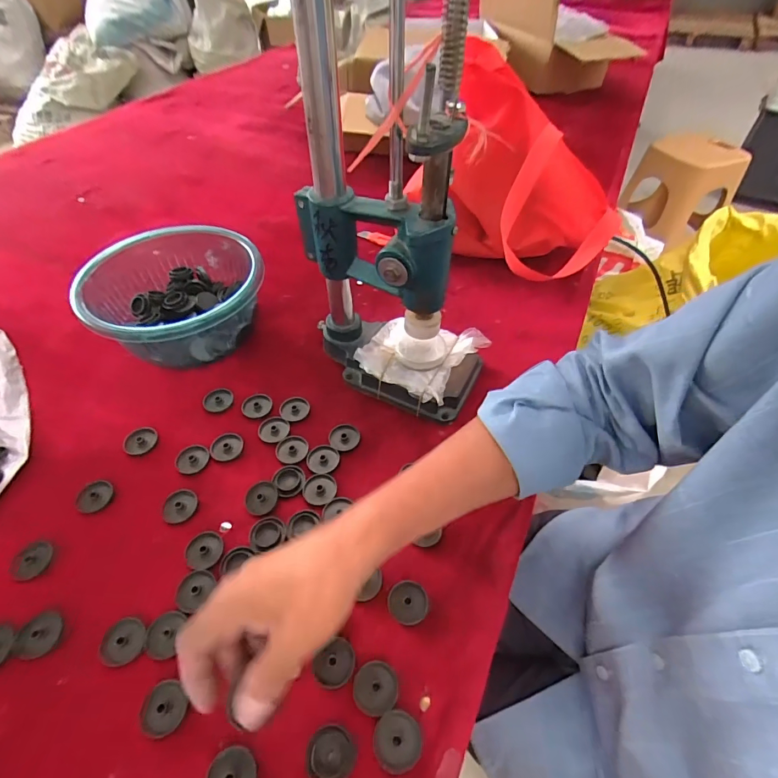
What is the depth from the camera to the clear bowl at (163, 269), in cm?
52.8
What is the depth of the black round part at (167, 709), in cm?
29.9
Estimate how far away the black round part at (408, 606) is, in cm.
34.5
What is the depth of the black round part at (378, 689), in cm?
30.9
